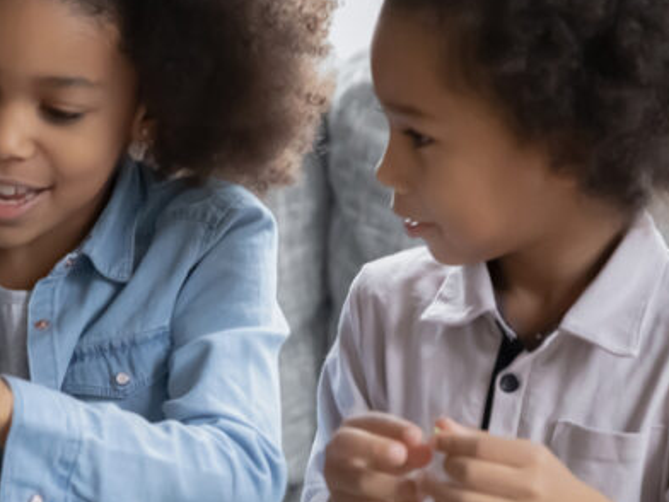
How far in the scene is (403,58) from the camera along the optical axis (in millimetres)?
1310

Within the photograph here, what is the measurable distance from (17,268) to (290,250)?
2.21 feet

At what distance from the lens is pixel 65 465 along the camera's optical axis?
48.6 inches

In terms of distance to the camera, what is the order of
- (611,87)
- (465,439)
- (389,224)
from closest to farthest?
(465,439) → (611,87) → (389,224)

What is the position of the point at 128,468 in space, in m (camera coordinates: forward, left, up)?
(1.26, 0.14, -0.15)

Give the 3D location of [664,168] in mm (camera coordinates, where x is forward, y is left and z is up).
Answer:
(1307, -231, 58)

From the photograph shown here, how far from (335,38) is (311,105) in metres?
1.29

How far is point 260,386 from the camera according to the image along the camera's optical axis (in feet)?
4.60

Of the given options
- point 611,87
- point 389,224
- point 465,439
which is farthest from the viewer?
point 389,224

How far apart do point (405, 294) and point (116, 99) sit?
0.27 metres

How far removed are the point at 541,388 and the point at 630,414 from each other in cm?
7

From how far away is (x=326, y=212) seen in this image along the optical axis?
2194mm

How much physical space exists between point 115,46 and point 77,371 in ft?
0.84

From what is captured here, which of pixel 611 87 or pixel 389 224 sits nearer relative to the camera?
pixel 611 87

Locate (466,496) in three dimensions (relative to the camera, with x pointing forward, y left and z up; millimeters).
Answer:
(1069, -76, -141)

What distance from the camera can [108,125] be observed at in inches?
55.6

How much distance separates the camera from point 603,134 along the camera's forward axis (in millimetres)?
1281

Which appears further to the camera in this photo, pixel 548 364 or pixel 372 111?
pixel 372 111

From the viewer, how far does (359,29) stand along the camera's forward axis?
2.84 m

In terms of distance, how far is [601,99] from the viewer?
1.28 m

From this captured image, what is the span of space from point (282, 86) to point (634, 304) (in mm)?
379

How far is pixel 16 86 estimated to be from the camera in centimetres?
136

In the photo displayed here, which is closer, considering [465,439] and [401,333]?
[465,439]
